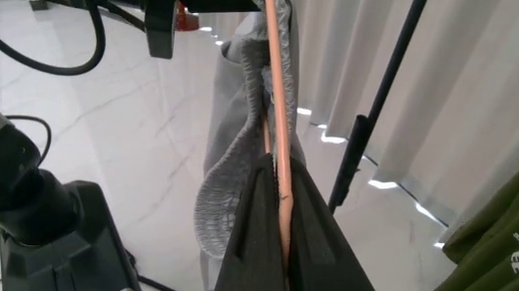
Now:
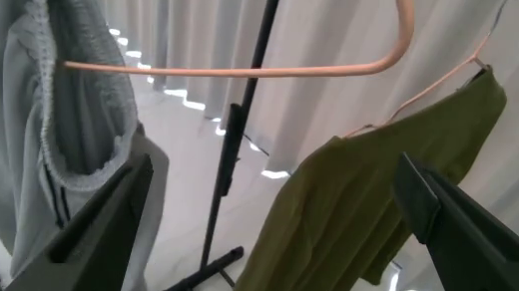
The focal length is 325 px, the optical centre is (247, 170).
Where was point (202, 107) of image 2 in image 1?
[307, 112]
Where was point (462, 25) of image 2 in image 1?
out of view
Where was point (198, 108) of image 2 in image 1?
[303, 113]
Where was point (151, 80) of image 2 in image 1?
hidden
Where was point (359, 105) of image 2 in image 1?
[494, 113]
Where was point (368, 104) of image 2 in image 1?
[506, 112]
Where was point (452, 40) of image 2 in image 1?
out of view
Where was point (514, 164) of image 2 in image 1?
out of view
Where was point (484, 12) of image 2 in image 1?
out of view
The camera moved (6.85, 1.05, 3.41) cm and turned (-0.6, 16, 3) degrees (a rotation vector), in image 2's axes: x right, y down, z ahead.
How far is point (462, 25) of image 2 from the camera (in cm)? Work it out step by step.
In image 1: out of view, so can't triangulate
Depth by eye ≈ 93.9 cm
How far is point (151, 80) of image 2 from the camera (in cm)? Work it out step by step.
In image 1: hidden, so can't triangulate
Depth by eye ≈ 207.5 cm
